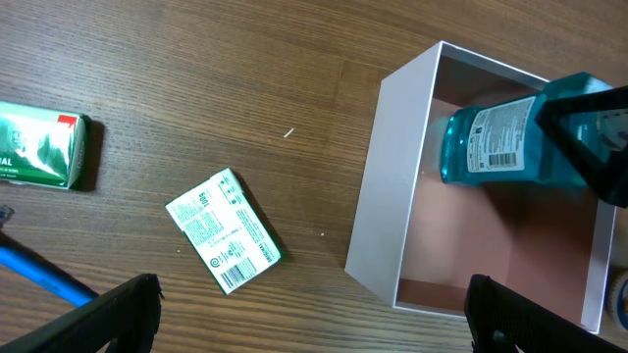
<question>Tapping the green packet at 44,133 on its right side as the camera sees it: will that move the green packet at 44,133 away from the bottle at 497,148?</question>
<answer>yes</answer>
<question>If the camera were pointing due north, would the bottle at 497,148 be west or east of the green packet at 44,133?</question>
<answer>east</answer>
